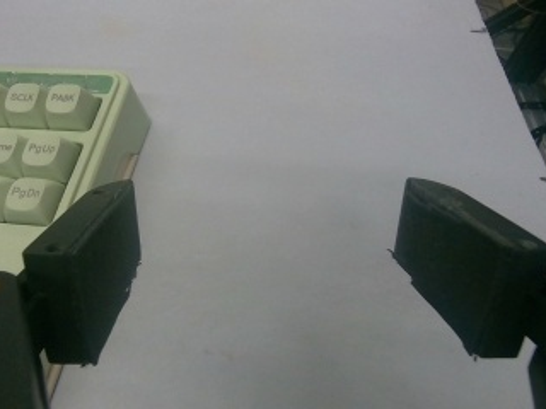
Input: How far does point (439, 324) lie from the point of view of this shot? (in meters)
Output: Roughly 0.143 meters from the viewpoint.
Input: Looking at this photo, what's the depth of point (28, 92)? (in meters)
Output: The camera is 0.150 meters from point (28, 92).
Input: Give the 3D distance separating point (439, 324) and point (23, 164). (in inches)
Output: Around 6.7 inches.
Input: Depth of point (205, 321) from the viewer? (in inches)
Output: Depth: 5.6 inches.
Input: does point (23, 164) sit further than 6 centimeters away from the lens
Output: Yes
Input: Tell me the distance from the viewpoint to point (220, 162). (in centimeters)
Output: 18.4 centimeters from the camera.
